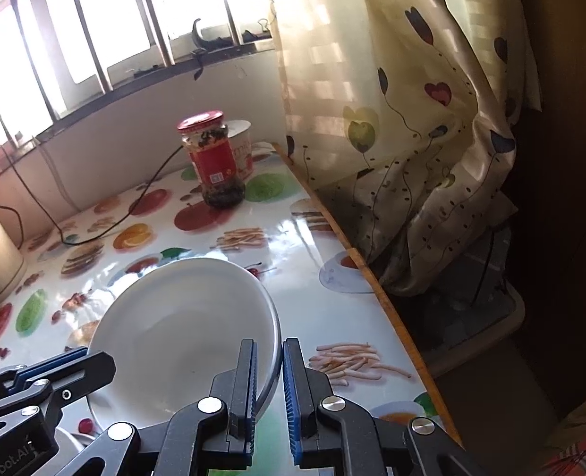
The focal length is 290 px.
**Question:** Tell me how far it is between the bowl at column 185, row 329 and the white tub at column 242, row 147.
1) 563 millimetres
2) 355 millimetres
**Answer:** 2

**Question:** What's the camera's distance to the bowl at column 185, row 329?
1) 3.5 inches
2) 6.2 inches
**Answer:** 2

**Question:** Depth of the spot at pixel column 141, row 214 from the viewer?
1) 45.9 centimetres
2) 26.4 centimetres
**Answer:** 1

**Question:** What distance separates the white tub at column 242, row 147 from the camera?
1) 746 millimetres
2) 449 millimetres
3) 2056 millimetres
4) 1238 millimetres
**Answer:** 2

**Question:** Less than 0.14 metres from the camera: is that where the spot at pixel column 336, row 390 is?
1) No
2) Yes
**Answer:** 1

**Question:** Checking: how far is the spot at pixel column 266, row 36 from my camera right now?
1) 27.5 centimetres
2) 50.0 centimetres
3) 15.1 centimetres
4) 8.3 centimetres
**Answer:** 2

